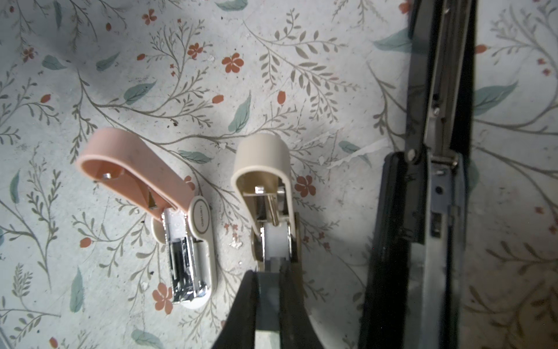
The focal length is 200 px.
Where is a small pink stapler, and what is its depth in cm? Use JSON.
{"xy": [117, 160], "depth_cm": 7.8}
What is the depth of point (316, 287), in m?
0.12
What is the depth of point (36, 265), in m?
0.16
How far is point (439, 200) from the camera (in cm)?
9.3
